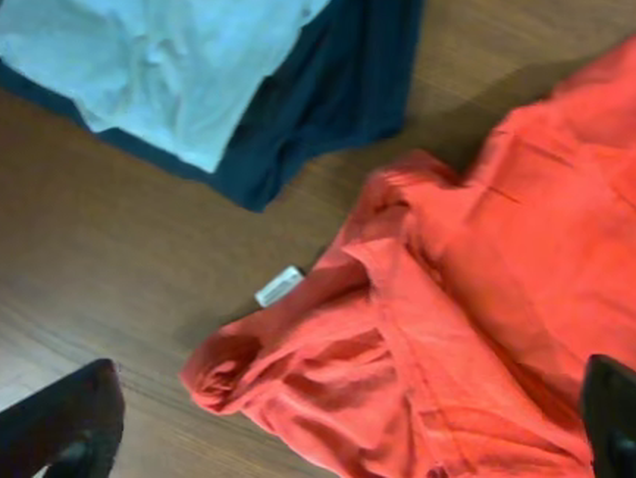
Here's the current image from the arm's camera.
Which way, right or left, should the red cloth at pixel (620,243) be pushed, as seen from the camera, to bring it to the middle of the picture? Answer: left
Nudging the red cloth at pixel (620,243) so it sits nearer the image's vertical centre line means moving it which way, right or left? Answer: left
